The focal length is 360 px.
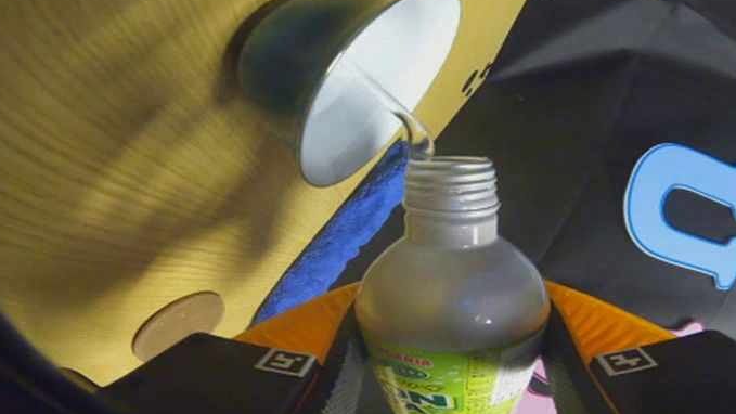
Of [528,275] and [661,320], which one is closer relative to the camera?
[528,275]

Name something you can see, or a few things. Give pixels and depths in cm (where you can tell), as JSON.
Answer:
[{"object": "rolled blue towel", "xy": [336, 246]}, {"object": "teacup", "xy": [347, 82]}, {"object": "bottle", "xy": [451, 312], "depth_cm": 9.3}, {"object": "round tan coaster", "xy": [179, 323]}]

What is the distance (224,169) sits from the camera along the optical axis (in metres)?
0.14

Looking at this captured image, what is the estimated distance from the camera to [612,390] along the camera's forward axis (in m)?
0.06

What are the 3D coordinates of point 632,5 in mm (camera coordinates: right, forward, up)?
(455, 370, 404)

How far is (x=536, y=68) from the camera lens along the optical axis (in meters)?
0.51

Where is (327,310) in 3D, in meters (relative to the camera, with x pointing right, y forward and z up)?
(-0.017, 0.126, -0.045)

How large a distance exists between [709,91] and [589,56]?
24.6 centimetres

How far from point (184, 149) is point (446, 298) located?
10.5 centimetres

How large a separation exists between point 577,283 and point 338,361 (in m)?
0.57

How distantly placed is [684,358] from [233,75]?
0.567ft

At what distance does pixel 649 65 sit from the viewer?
1.254 ft

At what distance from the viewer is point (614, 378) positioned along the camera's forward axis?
6.0cm

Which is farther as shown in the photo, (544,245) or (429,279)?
(544,245)

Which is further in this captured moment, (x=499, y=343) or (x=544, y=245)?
(x=544, y=245)

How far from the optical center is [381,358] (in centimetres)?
11.1

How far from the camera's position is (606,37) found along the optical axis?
0.42 meters

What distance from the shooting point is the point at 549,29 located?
47.6 cm
